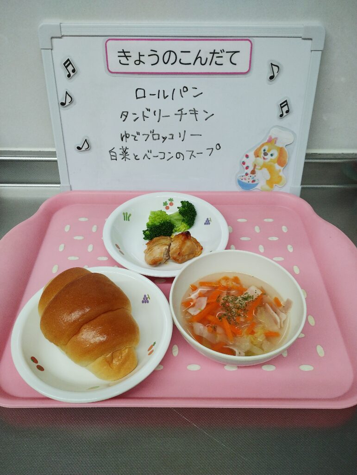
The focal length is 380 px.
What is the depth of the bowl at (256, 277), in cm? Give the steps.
Edges: (169, 306), (306, 306)
Real span: about 15.7 cm
Span in pixels = 306 - 169 = 137 px
Depth = focal length * real span / span in pixels = 380 * 15.7 / 137 = 43.5 cm
